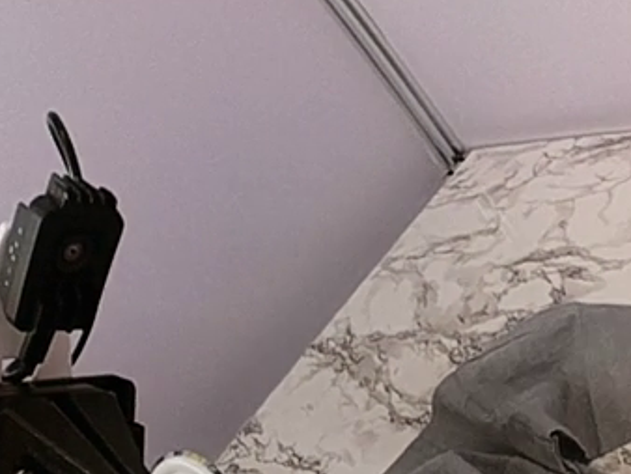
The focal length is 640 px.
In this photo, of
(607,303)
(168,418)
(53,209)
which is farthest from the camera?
(168,418)

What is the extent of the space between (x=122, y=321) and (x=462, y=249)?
39.4 cm

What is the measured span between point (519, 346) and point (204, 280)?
0.437 meters

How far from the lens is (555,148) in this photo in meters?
0.722

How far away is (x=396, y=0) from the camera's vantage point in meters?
0.795

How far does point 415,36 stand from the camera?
32.39 inches

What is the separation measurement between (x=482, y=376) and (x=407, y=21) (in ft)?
1.759

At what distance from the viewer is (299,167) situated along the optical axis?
0.838 m

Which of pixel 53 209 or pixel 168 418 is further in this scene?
pixel 168 418

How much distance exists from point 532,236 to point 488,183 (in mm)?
160

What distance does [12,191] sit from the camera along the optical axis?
66.2 cm

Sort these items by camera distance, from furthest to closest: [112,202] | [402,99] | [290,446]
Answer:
[402,99] > [290,446] > [112,202]

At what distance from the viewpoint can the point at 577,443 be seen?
0.359 meters

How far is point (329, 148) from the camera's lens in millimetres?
860

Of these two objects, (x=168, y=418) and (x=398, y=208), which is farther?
(x=398, y=208)

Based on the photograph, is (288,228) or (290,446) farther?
(288,228)

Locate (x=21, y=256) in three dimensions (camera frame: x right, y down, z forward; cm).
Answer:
(-10.2, 0.5, 20.7)

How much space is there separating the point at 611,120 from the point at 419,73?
0.942 ft

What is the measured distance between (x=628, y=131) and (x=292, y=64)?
0.430m

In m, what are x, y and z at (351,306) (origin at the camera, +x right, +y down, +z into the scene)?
(0.043, 0.082, 0.750)

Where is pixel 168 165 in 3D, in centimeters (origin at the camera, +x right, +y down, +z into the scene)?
(-17.4, -8.7, 75.3)

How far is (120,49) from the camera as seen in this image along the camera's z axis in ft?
2.374

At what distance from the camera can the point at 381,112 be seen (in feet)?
2.968
